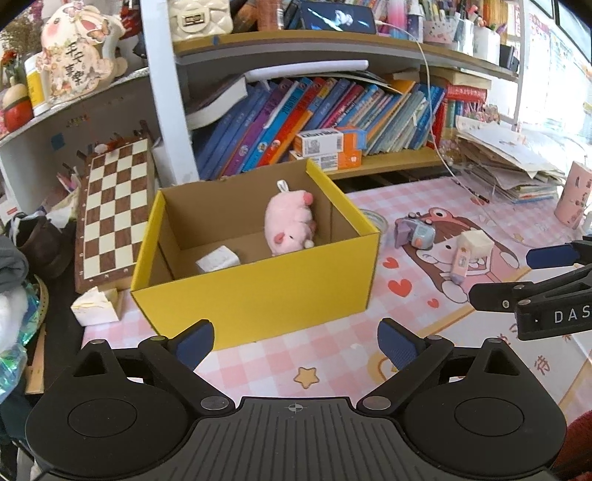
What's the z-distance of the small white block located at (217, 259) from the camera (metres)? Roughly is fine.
0.37 m
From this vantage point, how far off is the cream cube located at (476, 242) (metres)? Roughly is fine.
0.37 m
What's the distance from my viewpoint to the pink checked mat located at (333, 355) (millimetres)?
287 mm
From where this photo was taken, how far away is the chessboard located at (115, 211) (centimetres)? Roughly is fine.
37 cm
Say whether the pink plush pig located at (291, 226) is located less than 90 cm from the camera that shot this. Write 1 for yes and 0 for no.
1
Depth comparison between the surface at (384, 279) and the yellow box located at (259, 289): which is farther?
the surface at (384, 279)
